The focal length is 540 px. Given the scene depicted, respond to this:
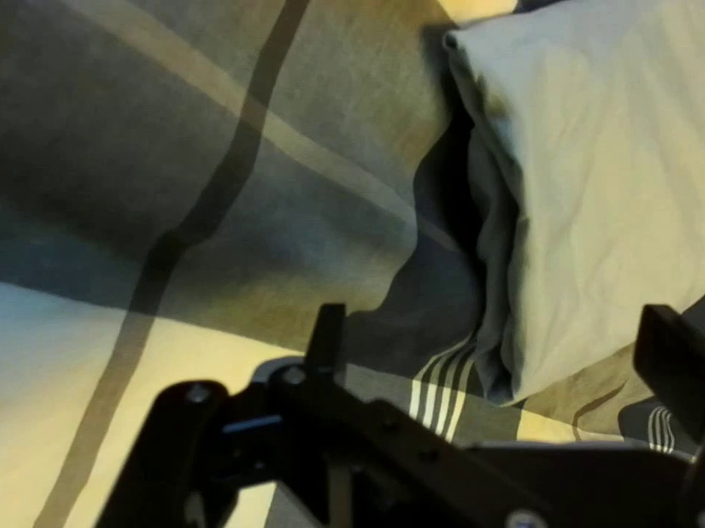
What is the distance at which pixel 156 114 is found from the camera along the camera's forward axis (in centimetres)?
15.3

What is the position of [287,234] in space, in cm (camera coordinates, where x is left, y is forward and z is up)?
(2.3, 19.1, 1.0)

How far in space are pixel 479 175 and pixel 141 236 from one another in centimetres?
13.7

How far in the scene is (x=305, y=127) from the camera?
0.182 meters

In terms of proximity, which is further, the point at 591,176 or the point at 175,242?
the point at 591,176

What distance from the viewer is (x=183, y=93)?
15.6 cm

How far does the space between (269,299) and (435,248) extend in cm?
7.1

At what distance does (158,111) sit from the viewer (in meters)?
0.153

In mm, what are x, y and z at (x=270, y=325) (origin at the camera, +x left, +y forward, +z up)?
(30, 205, -23)

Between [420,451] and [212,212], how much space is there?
114 mm

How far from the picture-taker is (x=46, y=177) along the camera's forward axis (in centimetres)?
14.4

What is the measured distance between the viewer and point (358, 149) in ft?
0.649

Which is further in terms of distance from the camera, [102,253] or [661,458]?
[102,253]

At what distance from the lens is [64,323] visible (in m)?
0.161

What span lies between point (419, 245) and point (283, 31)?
9.4cm

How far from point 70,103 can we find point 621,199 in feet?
0.781

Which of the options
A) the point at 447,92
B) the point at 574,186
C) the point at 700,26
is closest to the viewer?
the point at 447,92

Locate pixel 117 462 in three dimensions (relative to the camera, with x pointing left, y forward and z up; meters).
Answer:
(0.077, 0.183, -0.065)

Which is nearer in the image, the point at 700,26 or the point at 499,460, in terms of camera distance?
the point at 499,460

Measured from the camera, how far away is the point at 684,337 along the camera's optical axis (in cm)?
12.9

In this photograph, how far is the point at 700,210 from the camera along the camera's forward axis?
0.294m

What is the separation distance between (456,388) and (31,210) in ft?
0.679

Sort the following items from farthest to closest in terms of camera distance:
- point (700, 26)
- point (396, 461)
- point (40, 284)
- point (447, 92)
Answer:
point (700, 26) → point (447, 92) → point (40, 284) → point (396, 461)
